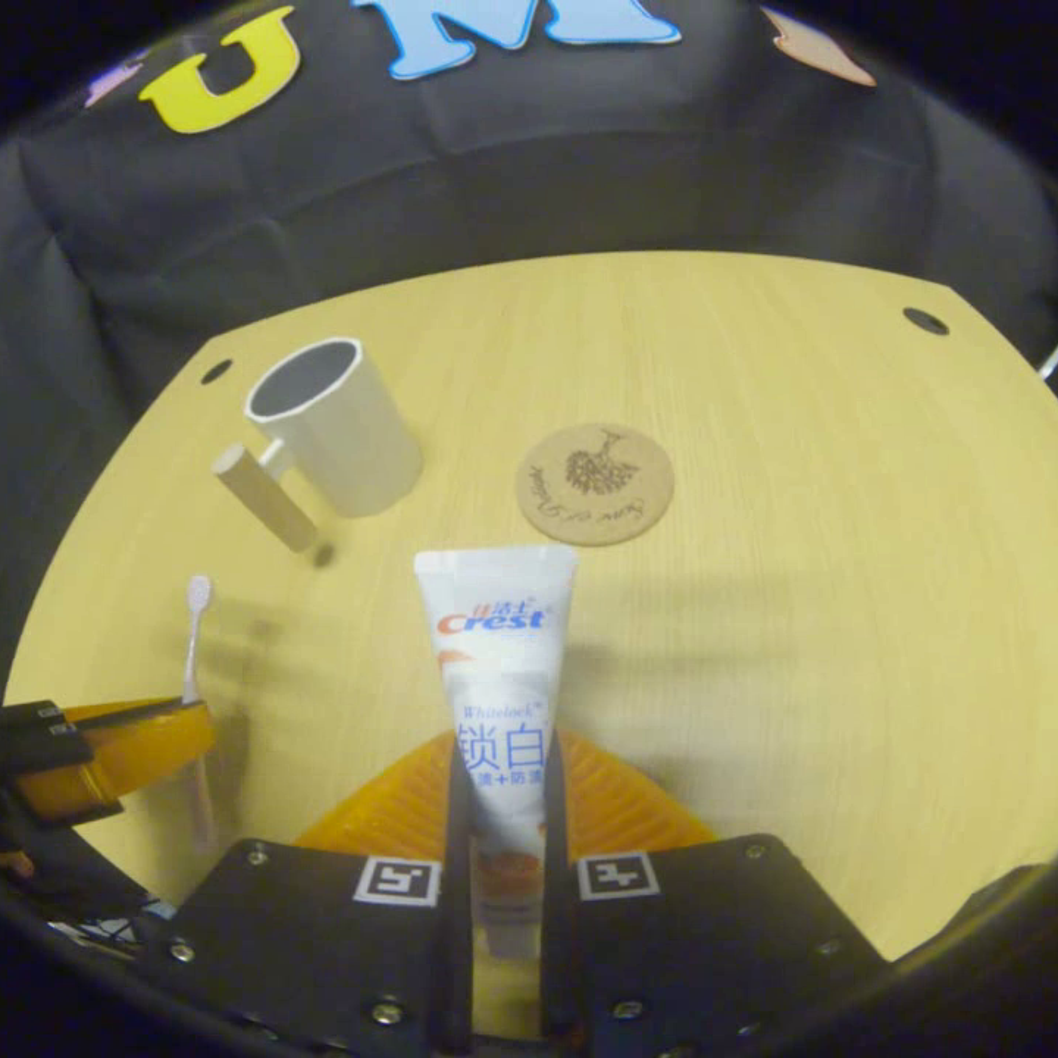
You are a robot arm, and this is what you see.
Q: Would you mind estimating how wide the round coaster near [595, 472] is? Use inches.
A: 3 inches
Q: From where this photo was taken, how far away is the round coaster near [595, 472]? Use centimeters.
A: 26 centimeters
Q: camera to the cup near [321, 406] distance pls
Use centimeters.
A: 20 centimeters
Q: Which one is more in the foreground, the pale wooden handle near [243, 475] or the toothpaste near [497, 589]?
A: the toothpaste
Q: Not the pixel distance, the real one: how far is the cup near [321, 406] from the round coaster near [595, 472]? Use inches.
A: 6 inches
